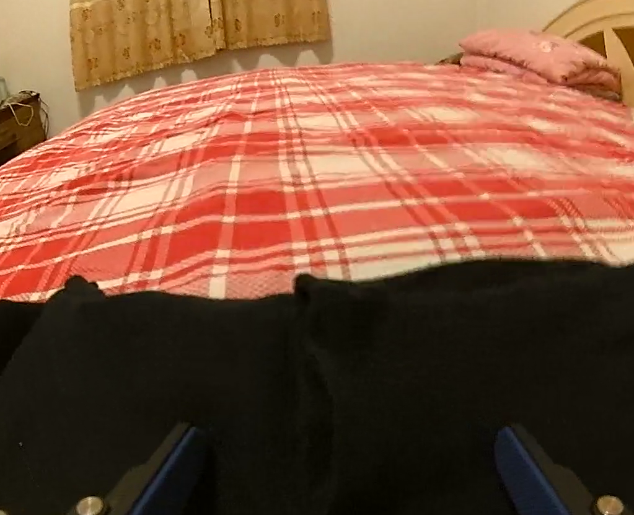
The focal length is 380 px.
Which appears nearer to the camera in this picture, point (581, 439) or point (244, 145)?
point (581, 439)

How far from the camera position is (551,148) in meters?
0.347

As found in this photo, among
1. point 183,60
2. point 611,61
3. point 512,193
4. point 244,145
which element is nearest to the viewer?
point 512,193

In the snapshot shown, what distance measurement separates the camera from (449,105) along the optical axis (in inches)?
19.86

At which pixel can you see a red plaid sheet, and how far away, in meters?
(359, 166), 0.287 meters

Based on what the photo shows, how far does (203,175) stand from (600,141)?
506mm

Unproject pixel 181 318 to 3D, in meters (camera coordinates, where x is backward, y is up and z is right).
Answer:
(-0.124, -0.020, -0.047)

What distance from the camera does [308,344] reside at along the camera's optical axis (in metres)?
0.112

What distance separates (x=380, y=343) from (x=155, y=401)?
0.073 m

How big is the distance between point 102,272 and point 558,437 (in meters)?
0.224

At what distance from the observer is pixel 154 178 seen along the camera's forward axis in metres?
0.309

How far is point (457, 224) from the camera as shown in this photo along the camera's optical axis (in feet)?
0.650

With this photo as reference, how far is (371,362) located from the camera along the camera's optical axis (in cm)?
10.6

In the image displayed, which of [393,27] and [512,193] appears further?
[393,27]

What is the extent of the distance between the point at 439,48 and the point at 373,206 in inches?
90.09

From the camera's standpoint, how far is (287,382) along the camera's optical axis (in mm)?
106

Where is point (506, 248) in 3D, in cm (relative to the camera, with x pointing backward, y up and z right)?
(-17.6, 0.7, 9.5)

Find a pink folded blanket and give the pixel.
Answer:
(538, 54)

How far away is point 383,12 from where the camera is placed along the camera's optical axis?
6.135ft
